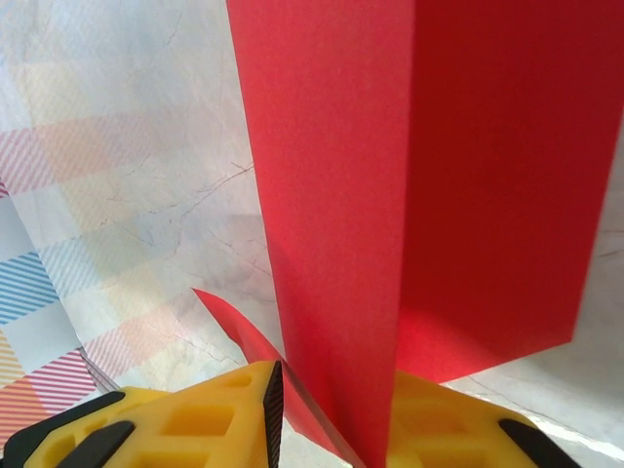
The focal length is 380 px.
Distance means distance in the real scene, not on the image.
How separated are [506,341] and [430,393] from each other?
0.030 meters

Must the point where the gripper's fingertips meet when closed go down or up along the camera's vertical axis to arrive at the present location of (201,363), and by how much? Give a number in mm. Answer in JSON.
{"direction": "down", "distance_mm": 46}

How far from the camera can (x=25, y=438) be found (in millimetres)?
134

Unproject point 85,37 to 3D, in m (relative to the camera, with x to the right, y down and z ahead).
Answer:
(-0.106, -0.094, 0.180)

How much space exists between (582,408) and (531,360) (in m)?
0.014

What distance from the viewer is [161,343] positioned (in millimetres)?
287

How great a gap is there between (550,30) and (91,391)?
0.777 m

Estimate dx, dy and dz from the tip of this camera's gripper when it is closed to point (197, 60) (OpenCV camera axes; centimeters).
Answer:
(-3.9, -9.5, 3.7)

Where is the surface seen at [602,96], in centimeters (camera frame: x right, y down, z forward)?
(4.8, -2.3, 6.2)

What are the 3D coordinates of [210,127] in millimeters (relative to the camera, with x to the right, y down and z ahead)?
(-35, -39, 139)

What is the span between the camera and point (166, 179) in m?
0.180

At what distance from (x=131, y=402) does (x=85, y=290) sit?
31.6 cm

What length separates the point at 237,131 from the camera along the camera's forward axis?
0.130 m

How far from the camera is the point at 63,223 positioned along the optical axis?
14.12 inches

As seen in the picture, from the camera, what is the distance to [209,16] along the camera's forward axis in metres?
0.117

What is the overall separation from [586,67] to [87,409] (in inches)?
7.00

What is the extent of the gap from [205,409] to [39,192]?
0.409 metres

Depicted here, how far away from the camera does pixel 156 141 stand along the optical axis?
0.171m

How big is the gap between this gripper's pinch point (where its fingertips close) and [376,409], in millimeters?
32

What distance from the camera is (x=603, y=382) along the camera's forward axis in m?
0.079

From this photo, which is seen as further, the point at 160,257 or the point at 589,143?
the point at 160,257

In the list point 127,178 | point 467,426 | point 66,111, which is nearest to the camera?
point 467,426

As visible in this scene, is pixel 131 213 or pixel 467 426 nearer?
pixel 467 426

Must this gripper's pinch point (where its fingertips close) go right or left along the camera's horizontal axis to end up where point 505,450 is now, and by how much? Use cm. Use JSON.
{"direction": "right", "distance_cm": 2.6}

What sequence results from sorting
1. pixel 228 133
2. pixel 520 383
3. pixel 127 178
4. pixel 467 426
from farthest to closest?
pixel 127 178 > pixel 228 133 > pixel 520 383 > pixel 467 426

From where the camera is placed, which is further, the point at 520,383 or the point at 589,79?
the point at 520,383

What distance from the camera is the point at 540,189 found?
0.071 meters
